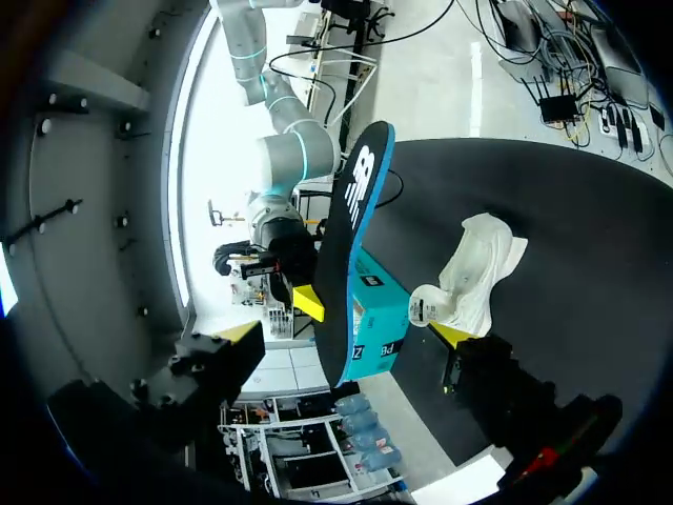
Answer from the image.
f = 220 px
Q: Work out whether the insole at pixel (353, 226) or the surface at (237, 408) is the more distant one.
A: the surface at (237, 408)
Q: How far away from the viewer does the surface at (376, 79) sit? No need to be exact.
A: roughly 2.2 m
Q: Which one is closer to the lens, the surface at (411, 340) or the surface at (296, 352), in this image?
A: the surface at (411, 340)
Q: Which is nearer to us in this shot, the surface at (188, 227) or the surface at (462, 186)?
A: the surface at (462, 186)
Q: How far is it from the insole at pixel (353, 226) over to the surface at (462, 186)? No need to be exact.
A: roughly 0.4 m
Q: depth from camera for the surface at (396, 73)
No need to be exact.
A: roughly 1.8 m
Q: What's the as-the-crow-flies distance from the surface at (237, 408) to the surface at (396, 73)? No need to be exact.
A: roughly 4.6 m
